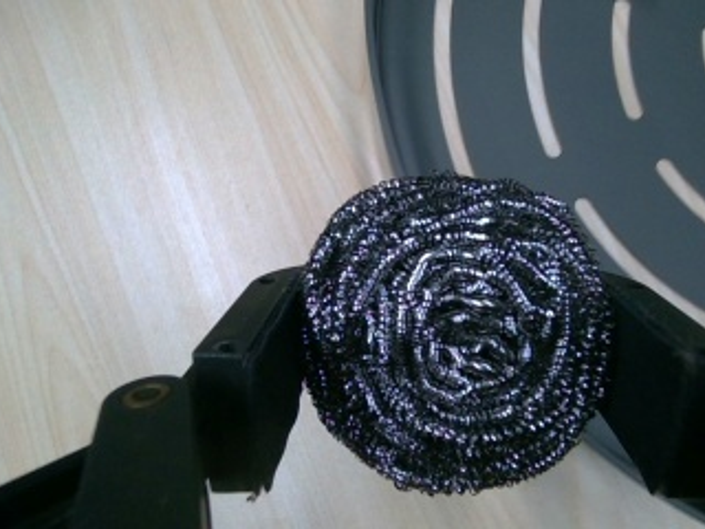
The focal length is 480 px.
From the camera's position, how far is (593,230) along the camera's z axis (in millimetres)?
199

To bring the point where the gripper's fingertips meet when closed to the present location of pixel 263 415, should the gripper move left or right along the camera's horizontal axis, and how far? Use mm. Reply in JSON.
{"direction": "left", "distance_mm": 32}

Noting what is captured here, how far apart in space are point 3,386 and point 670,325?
25.6 cm

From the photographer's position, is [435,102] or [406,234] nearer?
[406,234]

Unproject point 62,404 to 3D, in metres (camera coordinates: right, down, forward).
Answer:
(-0.125, 0.061, 0.219)

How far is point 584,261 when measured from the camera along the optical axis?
0.079 metres

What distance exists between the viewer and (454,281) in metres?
0.078

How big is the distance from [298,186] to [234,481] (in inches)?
6.24

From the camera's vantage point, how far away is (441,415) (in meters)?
0.078

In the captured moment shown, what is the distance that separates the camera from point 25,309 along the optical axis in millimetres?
224

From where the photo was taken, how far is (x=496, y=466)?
0.255 ft

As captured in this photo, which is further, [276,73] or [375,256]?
[276,73]

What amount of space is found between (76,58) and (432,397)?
0.240 metres

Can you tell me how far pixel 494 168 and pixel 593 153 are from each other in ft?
0.146

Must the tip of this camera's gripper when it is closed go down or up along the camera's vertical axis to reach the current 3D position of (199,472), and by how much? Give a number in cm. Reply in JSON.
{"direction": "down", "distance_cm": 1.7}

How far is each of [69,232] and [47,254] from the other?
14 millimetres

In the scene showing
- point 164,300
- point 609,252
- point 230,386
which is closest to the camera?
point 230,386

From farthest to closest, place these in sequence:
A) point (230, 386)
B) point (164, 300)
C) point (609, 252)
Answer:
1. point (164, 300)
2. point (609, 252)
3. point (230, 386)

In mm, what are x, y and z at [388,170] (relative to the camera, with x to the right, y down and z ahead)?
(17, -41, 212)

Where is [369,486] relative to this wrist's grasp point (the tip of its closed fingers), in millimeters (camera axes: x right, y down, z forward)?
(-12, 87, 91)

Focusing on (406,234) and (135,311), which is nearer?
(406,234)

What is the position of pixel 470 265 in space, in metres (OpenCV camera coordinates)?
(0.020, 0.000, 0.077)

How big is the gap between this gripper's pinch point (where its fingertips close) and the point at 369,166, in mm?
114

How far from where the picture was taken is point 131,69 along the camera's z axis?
0.754 feet

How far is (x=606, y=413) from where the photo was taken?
83 mm

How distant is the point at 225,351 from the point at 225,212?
0.512 feet

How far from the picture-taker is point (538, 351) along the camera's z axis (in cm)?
7.7
